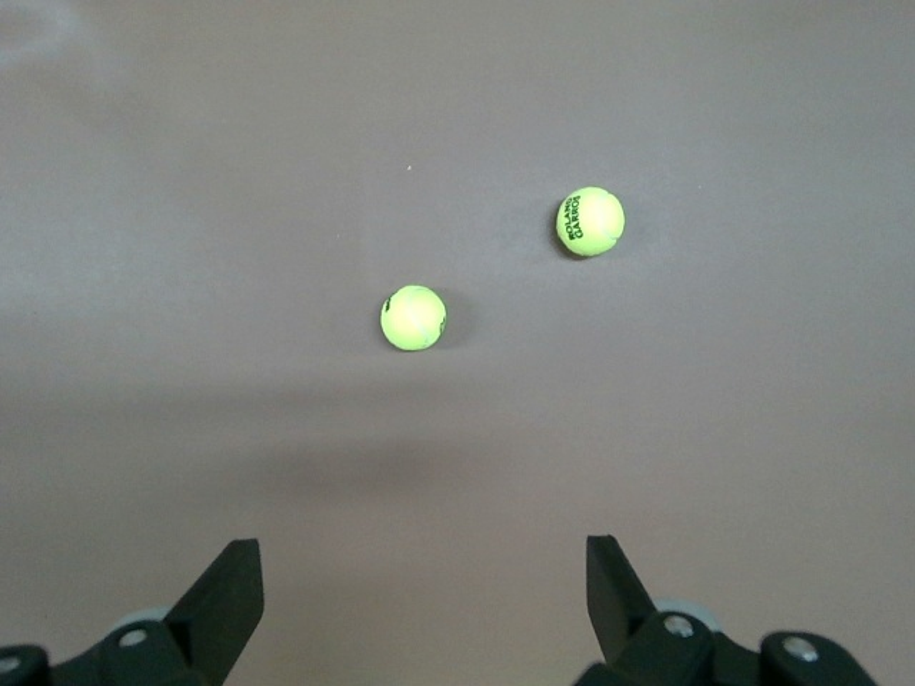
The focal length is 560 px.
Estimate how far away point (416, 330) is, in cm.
56.0
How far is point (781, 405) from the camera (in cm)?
61.6
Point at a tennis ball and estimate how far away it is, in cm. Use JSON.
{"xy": [415, 317], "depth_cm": 55.7}
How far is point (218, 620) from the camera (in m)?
0.123
